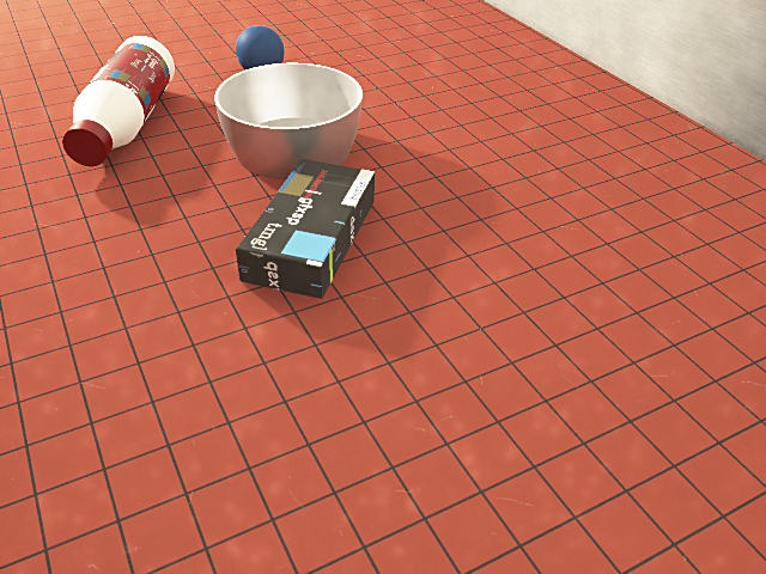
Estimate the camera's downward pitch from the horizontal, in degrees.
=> 41°.
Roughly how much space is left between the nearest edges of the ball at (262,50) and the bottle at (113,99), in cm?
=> 5.5 cm.
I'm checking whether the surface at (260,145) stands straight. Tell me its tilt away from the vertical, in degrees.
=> 8°.
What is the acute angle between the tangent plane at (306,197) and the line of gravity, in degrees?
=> 90°.
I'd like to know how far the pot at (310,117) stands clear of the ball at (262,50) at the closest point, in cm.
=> 6.5 cm.
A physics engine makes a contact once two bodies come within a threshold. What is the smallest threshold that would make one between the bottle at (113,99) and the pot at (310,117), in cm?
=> 6.1 cm.
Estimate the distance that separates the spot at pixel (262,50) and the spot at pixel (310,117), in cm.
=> 8.8 cm.
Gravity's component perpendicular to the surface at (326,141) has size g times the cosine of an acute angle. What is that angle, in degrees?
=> 82°.
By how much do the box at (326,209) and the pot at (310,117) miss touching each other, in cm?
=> 0.7 cm.
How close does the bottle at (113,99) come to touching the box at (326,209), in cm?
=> 13.4 cm.
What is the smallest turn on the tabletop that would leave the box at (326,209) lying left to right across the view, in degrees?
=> 74°.
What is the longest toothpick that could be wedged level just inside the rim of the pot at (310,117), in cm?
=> 10.1 cm.
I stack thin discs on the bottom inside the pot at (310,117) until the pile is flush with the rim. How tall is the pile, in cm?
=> 4.1 cm.
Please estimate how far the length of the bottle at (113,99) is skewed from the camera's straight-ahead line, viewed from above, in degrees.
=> 2°.
